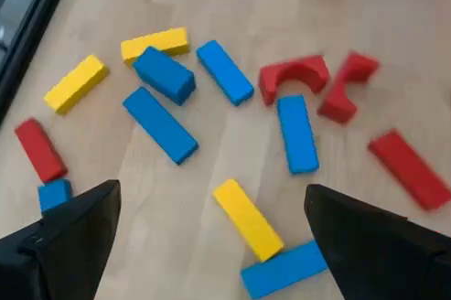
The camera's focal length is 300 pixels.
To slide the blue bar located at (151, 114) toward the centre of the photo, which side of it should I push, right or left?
Left.
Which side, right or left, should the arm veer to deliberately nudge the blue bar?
Left.
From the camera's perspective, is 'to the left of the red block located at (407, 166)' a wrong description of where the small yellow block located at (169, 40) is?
No.
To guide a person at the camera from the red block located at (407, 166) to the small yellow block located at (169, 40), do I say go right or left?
Left.
